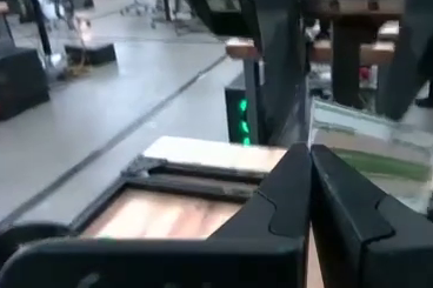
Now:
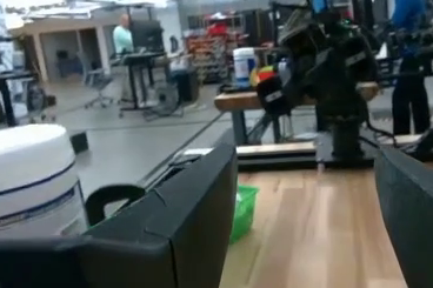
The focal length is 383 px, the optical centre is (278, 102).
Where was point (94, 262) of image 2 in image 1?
on the gripper
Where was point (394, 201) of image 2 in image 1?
on the gripper
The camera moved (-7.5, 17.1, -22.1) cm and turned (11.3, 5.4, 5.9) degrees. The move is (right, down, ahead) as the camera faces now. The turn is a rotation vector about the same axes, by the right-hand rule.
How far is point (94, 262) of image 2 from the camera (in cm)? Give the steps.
Match in image 1: it moves with the camera, so can't triangulate
Depth by eye: about 3.5 cm
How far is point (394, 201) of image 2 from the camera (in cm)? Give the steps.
Match in image 1: it moves with the camera, so can't triangulate
Depth by eye: about 9.2 cm
